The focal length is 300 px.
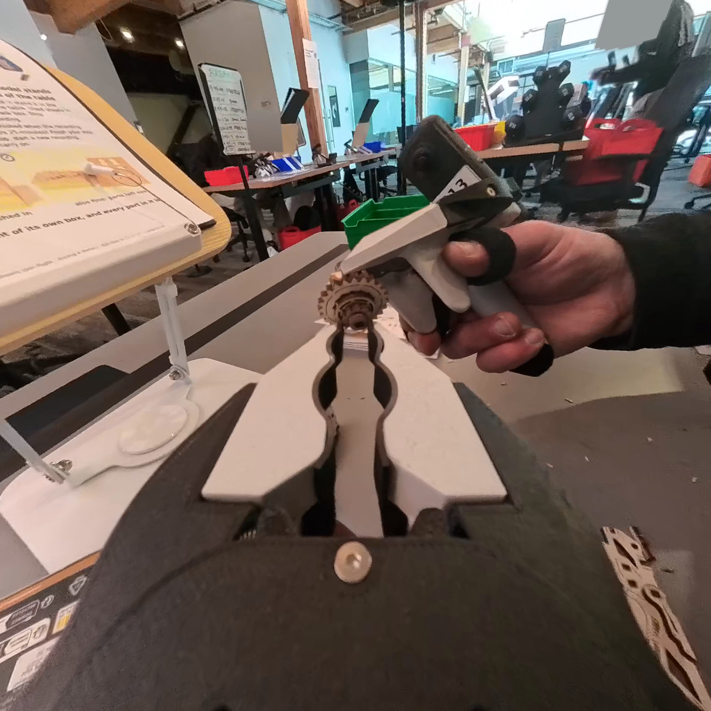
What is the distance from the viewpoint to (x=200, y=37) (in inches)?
194.13

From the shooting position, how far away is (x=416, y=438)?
76 millimetres

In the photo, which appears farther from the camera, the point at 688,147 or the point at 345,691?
the point at 688,147

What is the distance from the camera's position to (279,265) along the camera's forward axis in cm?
71.1

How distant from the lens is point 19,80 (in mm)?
250

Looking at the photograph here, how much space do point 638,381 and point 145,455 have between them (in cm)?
47.7

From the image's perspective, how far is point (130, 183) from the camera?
26.6cm

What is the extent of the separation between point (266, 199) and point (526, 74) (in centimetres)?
402.2

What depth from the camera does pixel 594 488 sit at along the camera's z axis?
21.3 centimetres

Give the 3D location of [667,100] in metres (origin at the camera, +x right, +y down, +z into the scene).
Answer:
(1.655, -1.353, 1.583)

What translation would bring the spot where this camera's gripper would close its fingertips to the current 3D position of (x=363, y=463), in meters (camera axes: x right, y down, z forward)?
(0.007, 0.107, 0.102)

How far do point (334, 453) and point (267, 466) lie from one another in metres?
0.20

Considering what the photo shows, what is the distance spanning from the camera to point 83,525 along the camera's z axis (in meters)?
0.23

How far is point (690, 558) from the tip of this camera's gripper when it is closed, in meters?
0.24

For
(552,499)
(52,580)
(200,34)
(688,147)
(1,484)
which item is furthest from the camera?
(200,34)

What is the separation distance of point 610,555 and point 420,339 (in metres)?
0.17

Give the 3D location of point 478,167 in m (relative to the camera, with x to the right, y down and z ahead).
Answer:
(0.093, -0.142, 0.225)

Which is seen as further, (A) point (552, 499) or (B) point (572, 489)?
(B) point (572, 489)

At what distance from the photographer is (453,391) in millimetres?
91

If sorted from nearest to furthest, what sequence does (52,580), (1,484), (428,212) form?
(428,212)
(52,580)
(1,484)

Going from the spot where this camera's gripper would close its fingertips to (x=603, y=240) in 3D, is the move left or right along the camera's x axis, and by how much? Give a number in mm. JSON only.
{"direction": "right", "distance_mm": 162}

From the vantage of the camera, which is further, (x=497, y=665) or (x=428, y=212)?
(x=428, y=212)

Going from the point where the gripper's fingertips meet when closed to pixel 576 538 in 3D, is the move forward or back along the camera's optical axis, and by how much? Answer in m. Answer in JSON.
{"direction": "back", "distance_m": 0.096}

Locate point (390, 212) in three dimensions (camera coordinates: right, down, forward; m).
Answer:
(0.083, -0.338, 0.705)

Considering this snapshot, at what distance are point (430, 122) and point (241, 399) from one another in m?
0.24

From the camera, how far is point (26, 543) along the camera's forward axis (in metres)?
0.23

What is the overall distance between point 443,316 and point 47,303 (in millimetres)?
246
